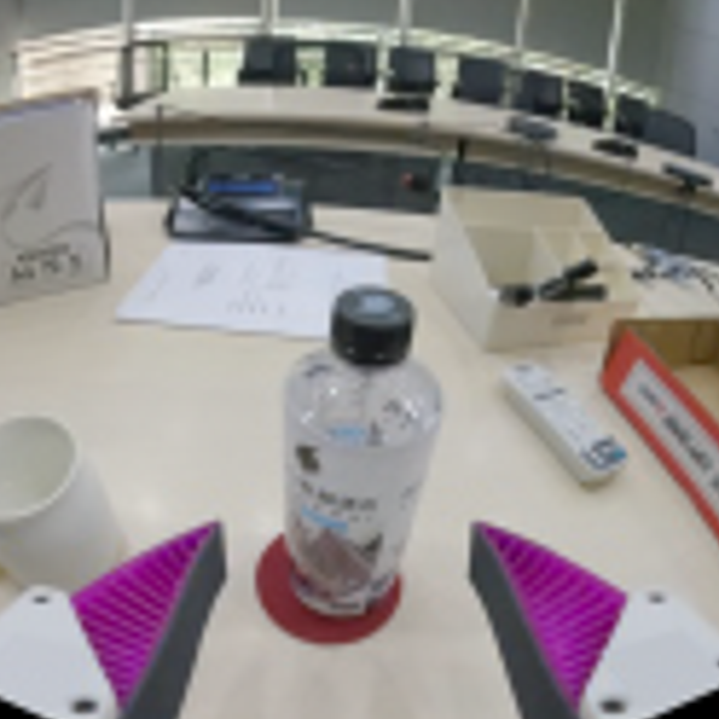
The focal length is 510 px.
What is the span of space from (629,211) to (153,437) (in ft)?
8.048

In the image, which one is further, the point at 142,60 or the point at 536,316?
the point at 142,60

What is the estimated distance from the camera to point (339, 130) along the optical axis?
167.0 cm

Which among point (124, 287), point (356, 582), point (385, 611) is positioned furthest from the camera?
point (124, 287)

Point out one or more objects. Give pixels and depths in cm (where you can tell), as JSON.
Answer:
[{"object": "clear plastic water bottle", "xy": [362, 443]}, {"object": "white remote", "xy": [559, 420], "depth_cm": 39.7}, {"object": "pale table", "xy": [229, 402], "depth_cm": 41.4}, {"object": "small box", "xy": [530, 252], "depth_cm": 58.4}, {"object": "red coaster", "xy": [333, 629], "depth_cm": 26.4}, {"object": "white mug", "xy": [37, 495]}]

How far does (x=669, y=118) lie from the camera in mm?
2741

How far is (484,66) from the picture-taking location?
4.078m

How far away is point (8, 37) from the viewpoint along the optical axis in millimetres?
3158

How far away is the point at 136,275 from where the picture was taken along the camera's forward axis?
573 millimetres

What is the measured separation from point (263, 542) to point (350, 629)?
0.270 feet

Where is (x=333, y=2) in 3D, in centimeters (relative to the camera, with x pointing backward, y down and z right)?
(-411.0, -352.6, -24.6)

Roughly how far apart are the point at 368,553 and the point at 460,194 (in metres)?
0.460

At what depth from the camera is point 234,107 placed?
5.558 feet

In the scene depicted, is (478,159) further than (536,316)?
Yes

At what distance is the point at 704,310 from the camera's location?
0.678m

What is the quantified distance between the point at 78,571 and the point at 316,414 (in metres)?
0.182

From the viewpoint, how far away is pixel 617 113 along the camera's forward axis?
5.065 m

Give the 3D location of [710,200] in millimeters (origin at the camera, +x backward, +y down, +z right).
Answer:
(-1762, -688, 1566)
